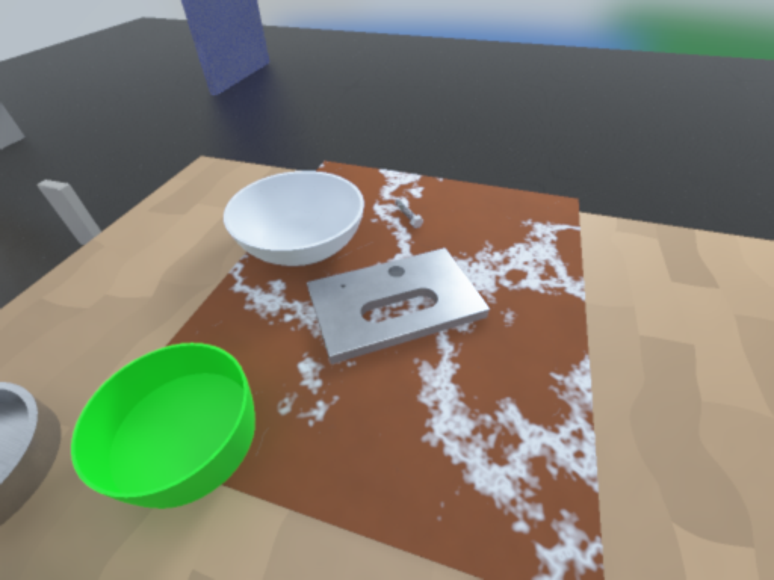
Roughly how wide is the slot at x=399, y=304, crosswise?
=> 2.5 cm
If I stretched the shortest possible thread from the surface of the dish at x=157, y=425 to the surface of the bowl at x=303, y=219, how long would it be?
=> 9.9 cm
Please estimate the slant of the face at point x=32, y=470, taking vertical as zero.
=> 1 deg
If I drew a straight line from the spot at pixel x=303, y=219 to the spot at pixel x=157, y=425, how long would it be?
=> 25.0 cm
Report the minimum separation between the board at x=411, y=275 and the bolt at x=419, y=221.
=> 5.3 cm
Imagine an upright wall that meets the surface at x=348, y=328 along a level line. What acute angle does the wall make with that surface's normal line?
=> 0 deg
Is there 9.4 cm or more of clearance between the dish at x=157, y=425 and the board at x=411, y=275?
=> Nope
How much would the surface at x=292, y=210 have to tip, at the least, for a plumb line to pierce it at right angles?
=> 41 deg
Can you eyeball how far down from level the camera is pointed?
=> 46 deg
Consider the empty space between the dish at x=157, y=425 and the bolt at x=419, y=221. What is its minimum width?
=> 23.8 cm
